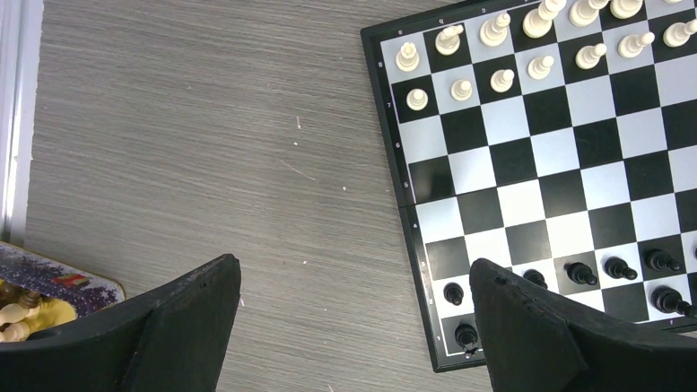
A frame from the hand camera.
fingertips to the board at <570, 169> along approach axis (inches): 5.2
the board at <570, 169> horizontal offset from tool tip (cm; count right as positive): +16.2
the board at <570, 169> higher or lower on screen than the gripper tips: higher
